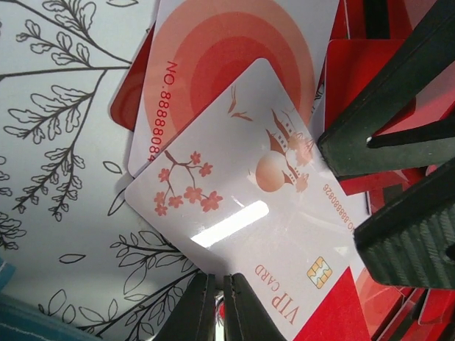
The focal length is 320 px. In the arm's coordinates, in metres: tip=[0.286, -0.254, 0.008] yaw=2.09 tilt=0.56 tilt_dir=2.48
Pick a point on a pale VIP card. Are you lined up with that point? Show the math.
Pale VIP card: at (237, 194)
Going straight down, the gripper lands at: (216, 286)
Error right in the picture ~ 0.007 m
Error up in the picture ~ 0.028 m
Picture right, in the arm's axes = (cos(yaw), sin(yaw)) = (cos(2.09), sin(2.09)) = (-0.496, 0.868)
Picture up, in the arm's axes = (-sin(yaw), cos(yaw)) = (-0.868, -0.496)
Move = error right * picture right + error up * picture up = 0.007 * (-0.496, 0.868) + 0.028 * (-0.868, -0.496) = (-0.028, -0.008) m
Target = tip + move = (0.286, -0.254) + (-0.028, -0.008) = (0.258, -0.262) m
Length of the move = sqrt((-0.028)**2 + (-0.008)**2) = 0.029 m
Lined up (within 0.02 m)? 0.029 >= 0.02, so no
